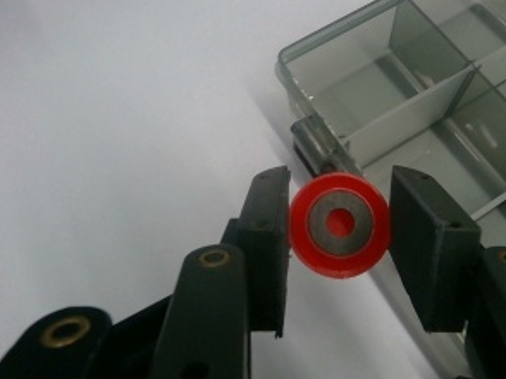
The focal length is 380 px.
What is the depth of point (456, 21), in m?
0.20
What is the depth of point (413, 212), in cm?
7.9
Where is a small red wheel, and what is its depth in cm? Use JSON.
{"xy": [339, 212], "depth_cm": 9.0}
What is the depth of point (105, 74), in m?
0.21
